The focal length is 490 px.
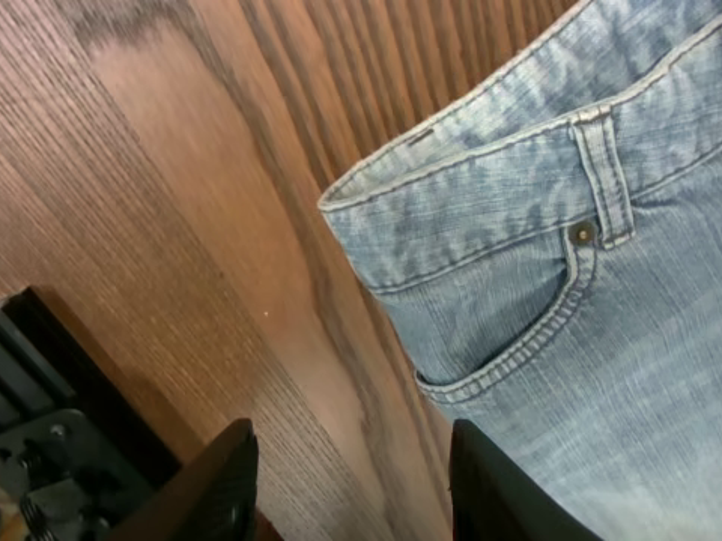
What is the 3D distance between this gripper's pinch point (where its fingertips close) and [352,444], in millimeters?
171

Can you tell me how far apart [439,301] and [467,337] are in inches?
0.84

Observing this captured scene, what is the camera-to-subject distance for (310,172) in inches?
7.58

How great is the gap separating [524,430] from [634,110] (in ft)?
0.454

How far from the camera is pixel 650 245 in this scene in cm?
19.4

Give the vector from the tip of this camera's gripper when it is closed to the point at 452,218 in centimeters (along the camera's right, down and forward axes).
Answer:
(3.5, -5.3, 8.4)

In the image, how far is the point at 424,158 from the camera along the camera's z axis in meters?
0.173

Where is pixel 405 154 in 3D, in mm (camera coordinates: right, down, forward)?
(16, -41, 173)

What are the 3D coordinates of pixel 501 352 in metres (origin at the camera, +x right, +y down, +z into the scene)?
(0.059, 0.035, 0.206)

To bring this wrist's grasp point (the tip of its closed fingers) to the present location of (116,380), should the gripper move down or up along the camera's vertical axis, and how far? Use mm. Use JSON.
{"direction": "down", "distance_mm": 21}

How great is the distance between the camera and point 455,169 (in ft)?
0.567

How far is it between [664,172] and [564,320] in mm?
67

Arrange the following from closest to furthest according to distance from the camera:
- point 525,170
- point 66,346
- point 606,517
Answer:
point 525,170 → point 66,346 → point 606,517

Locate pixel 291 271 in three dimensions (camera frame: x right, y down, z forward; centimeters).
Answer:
(-3.0, 0.0, 21.2)

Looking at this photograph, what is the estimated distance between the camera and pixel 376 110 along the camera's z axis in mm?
182

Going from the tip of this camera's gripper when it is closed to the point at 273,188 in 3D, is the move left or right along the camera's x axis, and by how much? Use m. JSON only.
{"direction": "left", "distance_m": 0.034}

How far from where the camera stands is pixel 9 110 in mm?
184

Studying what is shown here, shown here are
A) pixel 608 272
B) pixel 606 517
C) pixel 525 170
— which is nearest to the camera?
pixel 525 170

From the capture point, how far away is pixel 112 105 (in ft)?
0.598

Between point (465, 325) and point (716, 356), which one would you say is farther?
point (716, 356)

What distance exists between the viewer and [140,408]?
0.809 feet

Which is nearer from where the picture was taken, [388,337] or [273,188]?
[273,188]

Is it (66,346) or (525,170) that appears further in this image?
(66,346)

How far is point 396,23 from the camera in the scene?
0.169 metres

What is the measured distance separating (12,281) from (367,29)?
7.38 inches

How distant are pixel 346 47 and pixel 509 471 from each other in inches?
5.97

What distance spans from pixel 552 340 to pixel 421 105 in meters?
0.110
